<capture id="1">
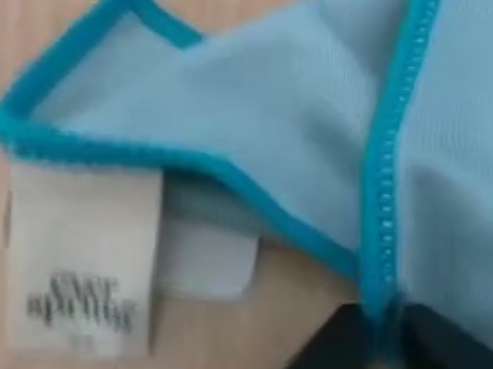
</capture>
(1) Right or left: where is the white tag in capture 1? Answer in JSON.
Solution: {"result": "left"}
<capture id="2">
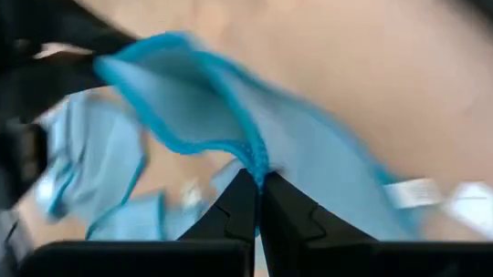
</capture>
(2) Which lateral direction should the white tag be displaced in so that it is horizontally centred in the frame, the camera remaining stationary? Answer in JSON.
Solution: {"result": "left"}
